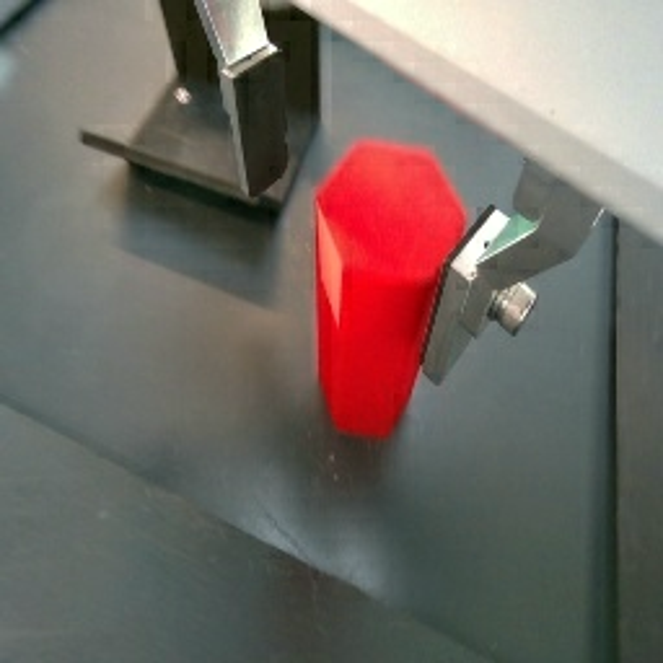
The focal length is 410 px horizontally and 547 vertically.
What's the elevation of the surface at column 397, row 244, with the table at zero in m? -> 0.101
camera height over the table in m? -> 0.199
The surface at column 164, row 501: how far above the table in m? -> 0.017
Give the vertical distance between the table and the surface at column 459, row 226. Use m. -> 0.102
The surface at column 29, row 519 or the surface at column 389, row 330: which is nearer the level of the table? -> surface at column 29, row 519
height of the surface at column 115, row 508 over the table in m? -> 0.026
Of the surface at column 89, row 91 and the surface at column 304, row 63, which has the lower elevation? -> surface at column 89, row 91
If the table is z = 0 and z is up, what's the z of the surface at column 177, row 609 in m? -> 0.039
